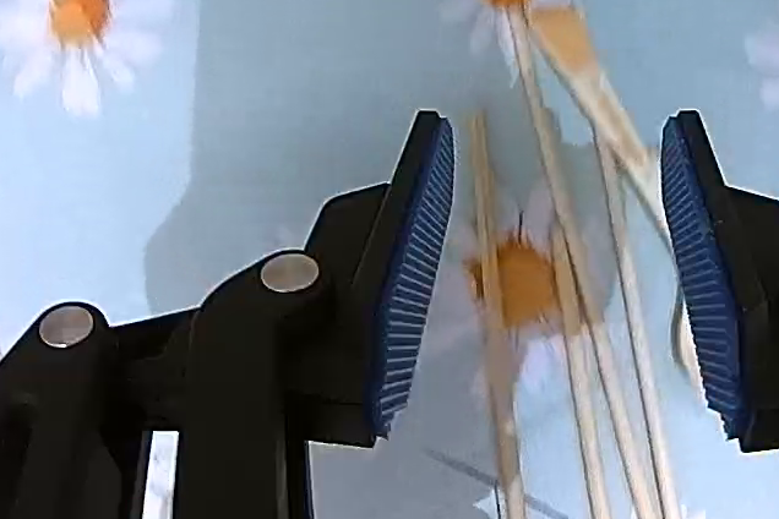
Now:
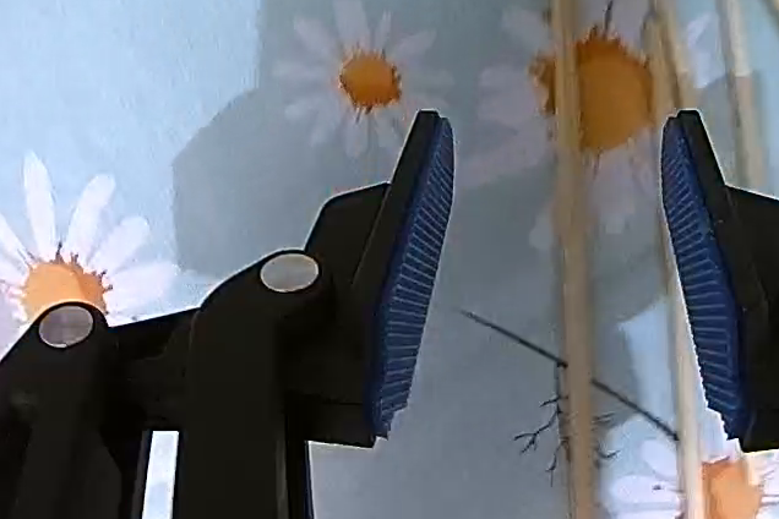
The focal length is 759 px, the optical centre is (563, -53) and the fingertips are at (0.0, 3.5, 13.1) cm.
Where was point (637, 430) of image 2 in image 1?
out of view
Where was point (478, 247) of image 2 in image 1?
[427, 395]
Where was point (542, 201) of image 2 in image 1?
[477, 363]
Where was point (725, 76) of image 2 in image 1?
[615, 273]
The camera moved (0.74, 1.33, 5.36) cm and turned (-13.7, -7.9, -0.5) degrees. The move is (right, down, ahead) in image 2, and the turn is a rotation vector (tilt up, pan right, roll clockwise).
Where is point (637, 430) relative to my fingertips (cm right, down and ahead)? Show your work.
Same point in image 1: out of view, so can't triangulate
Estimated depth ≈ 14.5 cm
Right of the camera ≈ 1.7 cm
Down from the camera ≈ 10.9 cm
From the fingertips = (right, down, depth) - fingertips = (1.7, 10.9, 14.5) - (0.0, 3.5, 13.1) = (1.7, 7.4, 1.4) cm
Between the fingers? no
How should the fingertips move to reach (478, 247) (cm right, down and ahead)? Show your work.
Same point in image 1: (427, 395)
Lens distortion: too large to triangulate
Estimated depth ≈ 15.4 cm
Right of the camera ≈ -1.8 cm
Down from the camera ≈ 6.5 cm
From the fingertips = (right, down, depth) - fingertips = (-1.8, 6.5, 15.4) - (0.0, 3.5, 13.1) = (-1.8, 3.0, 2.3) cm
Between the fingers? no
